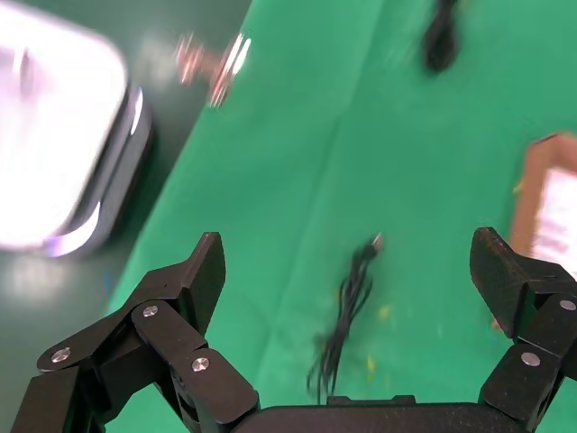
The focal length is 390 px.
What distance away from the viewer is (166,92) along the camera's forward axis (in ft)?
1.477

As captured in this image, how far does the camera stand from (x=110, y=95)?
43.3 centimetres

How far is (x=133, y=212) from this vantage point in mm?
429

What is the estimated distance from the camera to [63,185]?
1.358 feet

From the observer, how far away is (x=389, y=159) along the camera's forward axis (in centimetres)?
47.0

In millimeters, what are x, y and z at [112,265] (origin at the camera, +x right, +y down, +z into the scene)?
(-179, 50, 417)

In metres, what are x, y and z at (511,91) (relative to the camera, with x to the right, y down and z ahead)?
(0.303, -0.170, 0.510)

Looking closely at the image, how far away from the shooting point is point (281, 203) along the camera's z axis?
0.444 metres

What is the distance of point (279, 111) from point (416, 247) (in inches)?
8.93

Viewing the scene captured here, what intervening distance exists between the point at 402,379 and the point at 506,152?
31.7 cm

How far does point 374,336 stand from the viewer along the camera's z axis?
435mm

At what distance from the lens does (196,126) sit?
1.454ft

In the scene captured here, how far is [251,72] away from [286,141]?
0.294 ft

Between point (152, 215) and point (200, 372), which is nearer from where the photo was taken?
point (200, 372)

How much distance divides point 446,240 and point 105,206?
0.384 metres

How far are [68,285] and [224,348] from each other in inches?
6.62

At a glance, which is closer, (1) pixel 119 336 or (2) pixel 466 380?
(1) pixel 119 336

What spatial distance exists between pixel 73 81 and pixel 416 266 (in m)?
0.427

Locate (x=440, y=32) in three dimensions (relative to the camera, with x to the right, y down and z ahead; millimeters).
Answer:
(201, -245, 506)

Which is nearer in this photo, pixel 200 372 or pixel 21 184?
pixel 200 372

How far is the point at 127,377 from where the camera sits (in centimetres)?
9.9
